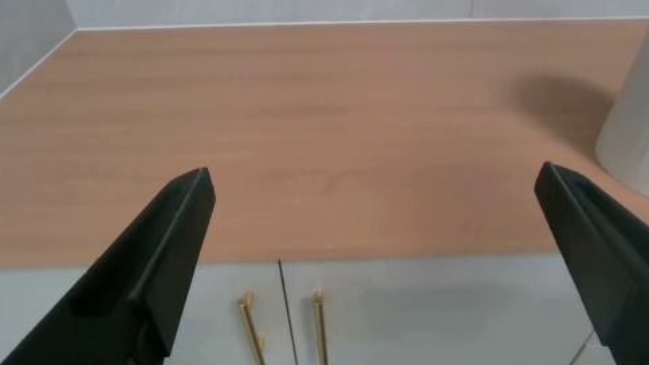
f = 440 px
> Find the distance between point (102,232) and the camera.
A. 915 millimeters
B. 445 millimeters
B.
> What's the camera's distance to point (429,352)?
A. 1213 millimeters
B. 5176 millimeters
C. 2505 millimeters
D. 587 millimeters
D.
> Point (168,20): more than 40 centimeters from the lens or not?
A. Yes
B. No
A.
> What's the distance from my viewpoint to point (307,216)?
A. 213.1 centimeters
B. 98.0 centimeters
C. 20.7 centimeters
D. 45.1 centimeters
D.
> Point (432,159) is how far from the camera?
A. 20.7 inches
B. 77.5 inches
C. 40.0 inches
A.
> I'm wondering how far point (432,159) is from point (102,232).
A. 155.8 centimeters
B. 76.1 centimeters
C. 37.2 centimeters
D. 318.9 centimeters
C.
